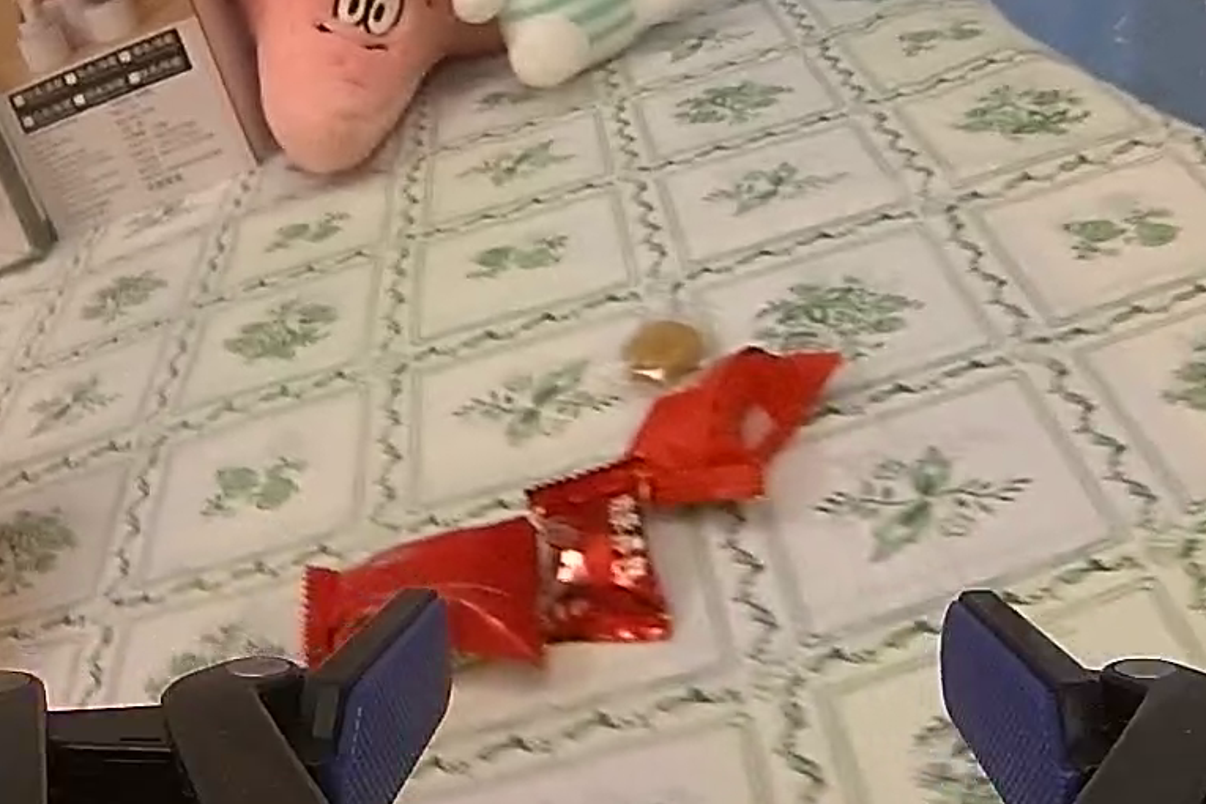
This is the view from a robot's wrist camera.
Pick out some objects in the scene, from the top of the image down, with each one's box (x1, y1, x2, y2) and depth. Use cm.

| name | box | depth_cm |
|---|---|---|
| small beige round object | [624, 318, 706, 388] | 37.6 |
| red snack packet | [624, 347, 842, 506] | 31.3 |
| red snack packet | [528, 465, 672, 642] | 29.2 |
| red snack packet | [303, 516, 544, 665] | 28.9 |

